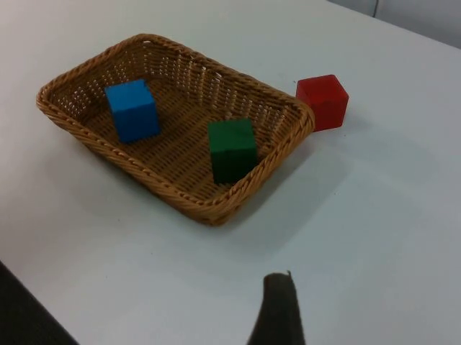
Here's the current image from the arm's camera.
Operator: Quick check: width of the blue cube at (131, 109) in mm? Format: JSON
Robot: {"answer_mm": 50}
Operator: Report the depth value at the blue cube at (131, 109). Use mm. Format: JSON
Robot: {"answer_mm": 507}
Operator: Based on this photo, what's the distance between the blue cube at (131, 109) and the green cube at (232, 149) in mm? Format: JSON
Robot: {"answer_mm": 136}
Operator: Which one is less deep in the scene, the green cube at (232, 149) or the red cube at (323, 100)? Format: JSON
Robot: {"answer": "green cube"}
